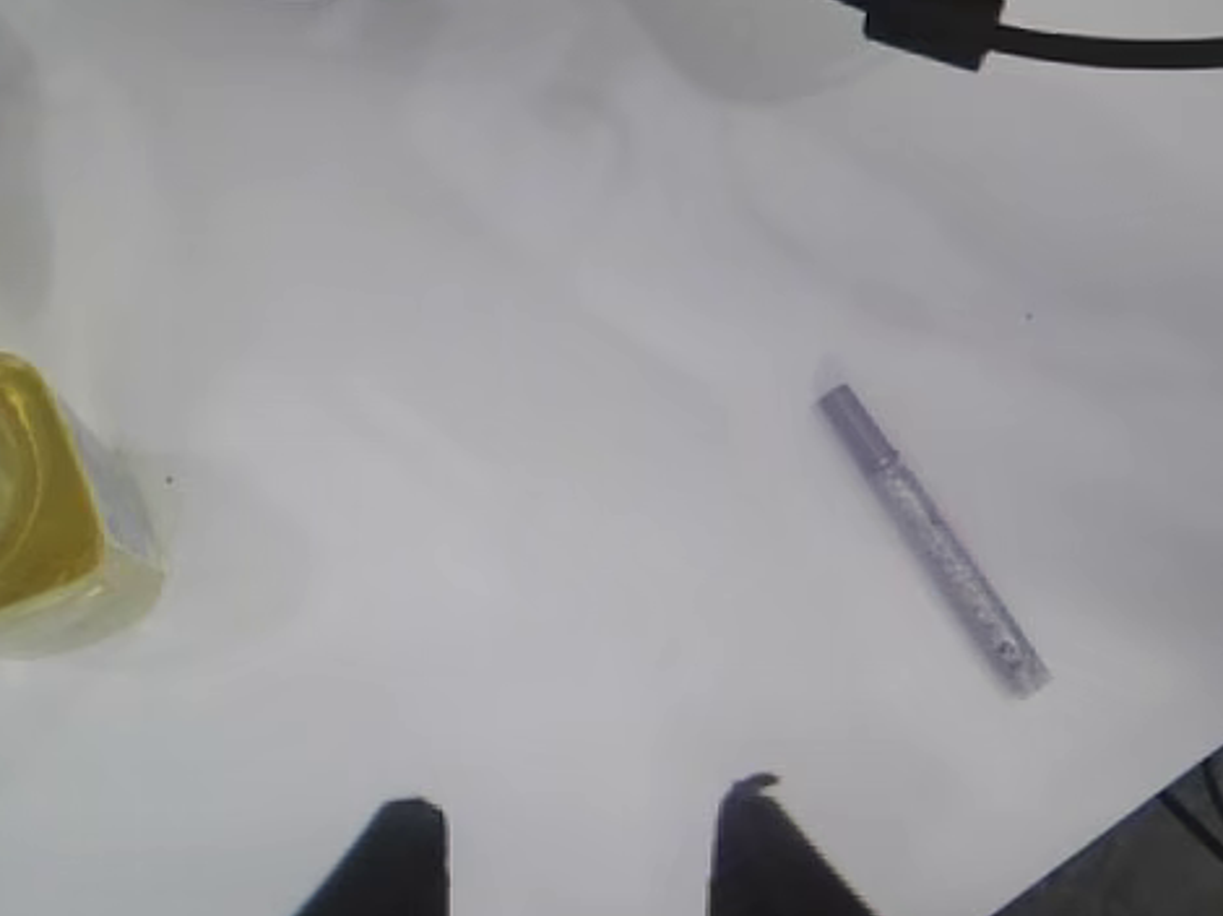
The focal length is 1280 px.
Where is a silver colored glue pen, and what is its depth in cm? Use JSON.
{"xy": [935, 542], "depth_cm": 45.5}
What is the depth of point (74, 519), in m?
0.290
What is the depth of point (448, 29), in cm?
45.3
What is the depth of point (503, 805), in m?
0.429
